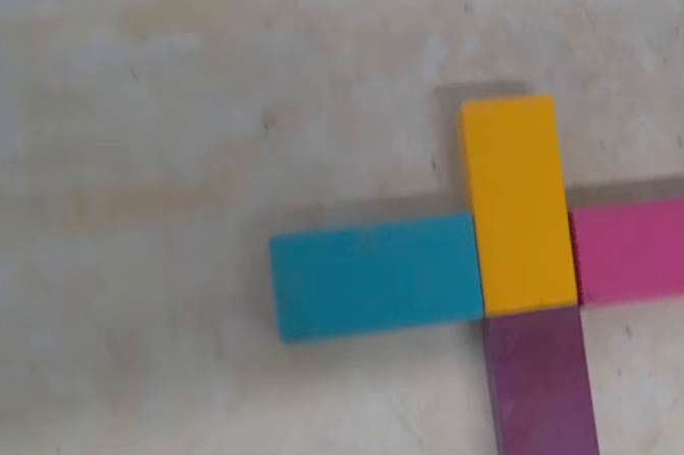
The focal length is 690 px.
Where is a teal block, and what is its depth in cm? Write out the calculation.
Position in the image: (394, 276)
Edge pixels: (274, 290), (478, 265)
Size in the image = √((478 − 274)² + (290 − 265)²) = 206 px
True size ≈ 5.9 cm
Depth = focal length × true size / size in the image = 690 × 5.9 / 206 = 19.8 cm
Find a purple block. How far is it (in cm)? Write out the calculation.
Position in the image: (537, 361)
Edge pixels: (496, 423), (593, 410)
Size in the image = √((593 − 496)² + (423 − 410)²) = 98 px
True size ≈ 2.9 cm
Depth = focal length × true size / size in the image = 690 × 2.9 / 98 = 20.4 cm
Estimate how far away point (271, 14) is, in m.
0.213
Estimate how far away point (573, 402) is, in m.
0.207
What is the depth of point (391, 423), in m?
0.212
